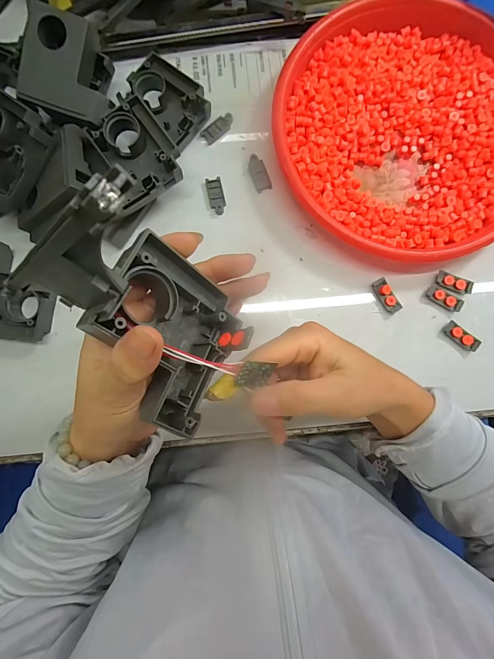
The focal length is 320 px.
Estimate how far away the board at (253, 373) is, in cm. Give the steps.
Edge pixels: (235, 375), (272, 375)
Actual span: about 2.2 cm
Span in the image = 272 - 235 = 37 px
Distance = focal length * actual span / span in the image = 320 * 2.2 / 37 = 19.0 cm
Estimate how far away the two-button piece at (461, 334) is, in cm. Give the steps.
Edge pixels: (444, 325), (477, 349)
Actual span: about 3.8 cm
Span in the image = sqrt((477 - 444)^2 + (349 - 325)^2) = 41 px
Distance = focal length * actual span / span in the image = 320 * 3.8 / 41 = 29.7 cm
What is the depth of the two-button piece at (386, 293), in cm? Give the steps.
Edge pixels: (375, 280), (395, 313)
Actual span: about 3.6 cm
Span in the image = sqrt((395 - 375)^2 + (313 - 280)^2) = 39 px
Distance = focal length * actual span / span in the image = 320 * 3.6 / 39 = 29.5 cm
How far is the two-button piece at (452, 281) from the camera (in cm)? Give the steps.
Edge pixels: (435, 276), (472, 290)
Actual span: about 3.8 cm
Span in the image = sqrt((472 - 435)^2 + (290 - 276)^2) = 40 px
Distance = focal length * actual span / span in the image = 320 * 3.8 / 40 = 30.4 cm
